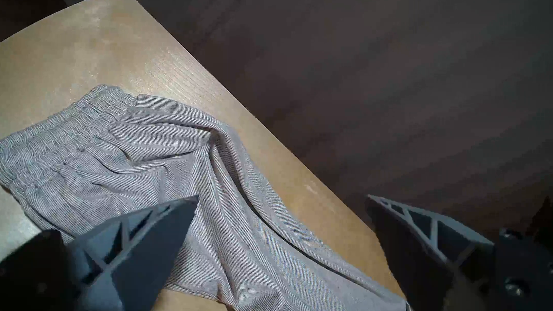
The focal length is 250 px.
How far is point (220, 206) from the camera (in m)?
0.303
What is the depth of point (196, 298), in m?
0.259
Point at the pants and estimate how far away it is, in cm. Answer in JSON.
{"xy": [245, 234], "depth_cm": 31.6}
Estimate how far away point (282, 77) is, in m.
0.973
